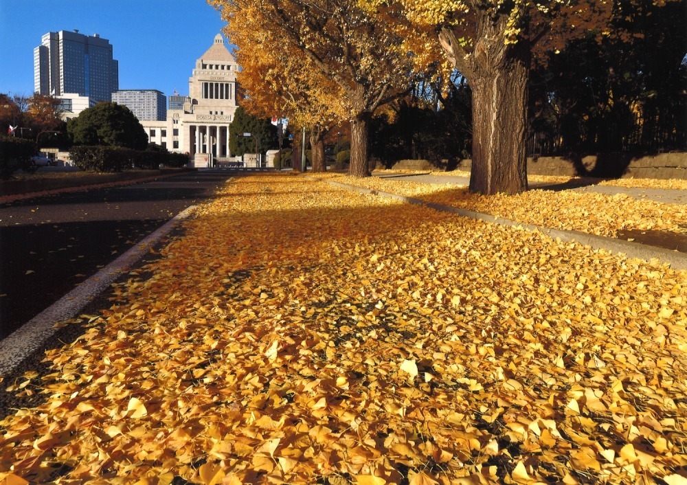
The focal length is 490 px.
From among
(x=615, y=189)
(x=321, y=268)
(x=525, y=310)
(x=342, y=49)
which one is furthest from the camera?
(x=342, y=49)

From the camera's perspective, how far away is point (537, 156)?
819 inches

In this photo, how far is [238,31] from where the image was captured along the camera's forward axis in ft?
87.4

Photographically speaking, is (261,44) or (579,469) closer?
(579,469)

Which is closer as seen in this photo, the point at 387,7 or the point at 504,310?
the point at 504,310

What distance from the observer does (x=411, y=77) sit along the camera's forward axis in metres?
21.5

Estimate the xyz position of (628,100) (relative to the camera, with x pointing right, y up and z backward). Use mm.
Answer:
(10038, 4989, -17281)

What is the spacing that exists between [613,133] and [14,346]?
19363 millimetres

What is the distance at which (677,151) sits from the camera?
15.1 meters

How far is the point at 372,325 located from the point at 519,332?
3.44 ft

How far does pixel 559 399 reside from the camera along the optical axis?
2.55 metres

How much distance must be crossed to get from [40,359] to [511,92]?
419 inches

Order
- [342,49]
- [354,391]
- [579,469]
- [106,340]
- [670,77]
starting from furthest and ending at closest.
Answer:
[342,49] > [670,77] > [106,340] > [354,391] > [579,469]

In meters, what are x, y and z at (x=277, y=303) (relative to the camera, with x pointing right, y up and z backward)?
(-0.55, -0.51, -4.10)

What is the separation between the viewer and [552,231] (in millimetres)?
7125

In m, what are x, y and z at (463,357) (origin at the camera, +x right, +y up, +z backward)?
(0.75, -0.72, -3.06)

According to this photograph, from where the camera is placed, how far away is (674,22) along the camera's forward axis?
16641 mm

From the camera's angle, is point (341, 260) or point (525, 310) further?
point (341, 260)

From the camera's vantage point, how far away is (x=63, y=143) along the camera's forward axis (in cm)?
7331

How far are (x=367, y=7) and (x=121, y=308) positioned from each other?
12.5 m

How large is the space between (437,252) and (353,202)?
6.94 m

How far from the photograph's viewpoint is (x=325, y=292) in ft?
14.7

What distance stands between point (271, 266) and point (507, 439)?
3662 mm
